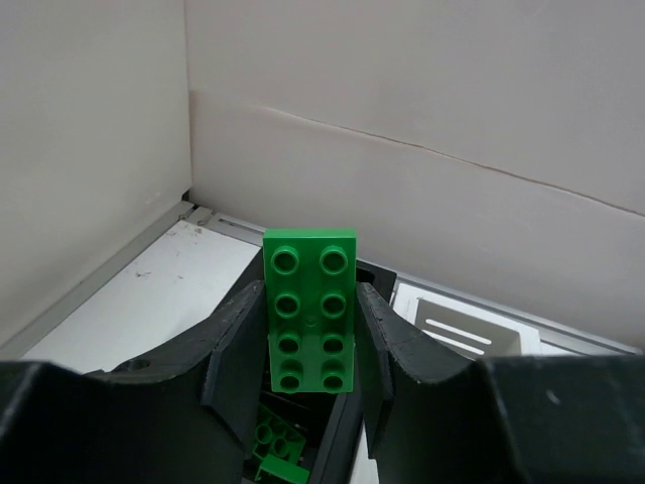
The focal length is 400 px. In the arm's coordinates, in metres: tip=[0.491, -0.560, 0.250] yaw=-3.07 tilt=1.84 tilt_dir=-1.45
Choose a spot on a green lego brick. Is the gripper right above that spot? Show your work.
Green lego brick: pixel (309, 264)
Where the gripper would land: (309, 290)
Gap right in the picture: about -0.002 m
Gap up in the picture: about -0.007 m, after correcting for the viewing angle (in raw pixels, the point is above the landing spot)
Picture right, in the arm's axes = (cos(yaw), sin(yaw)) = (cos(-3.07), sin(-3.07)) = (-0.997, -0.072)
Picture up, in the arm's axes = (-sin(yaw), cos(yaw)) = (0.072, -0.997)
Move = gap right * picture right + gap up * picture up = -0.002 * (-0.997, -0.072) + (-0.007) * (0.072, -0.997) = (0.001, 0.007) m
Target = tip + move = (0.491, -0.560) + (0.001, 0.007) = (0.492, -0.553) m
Length of the move = sqrt(0.001^2 + 0.007^2) = 0.007 m
Lined up (within 0.02 m)? 0.007 < 0.02, so yes
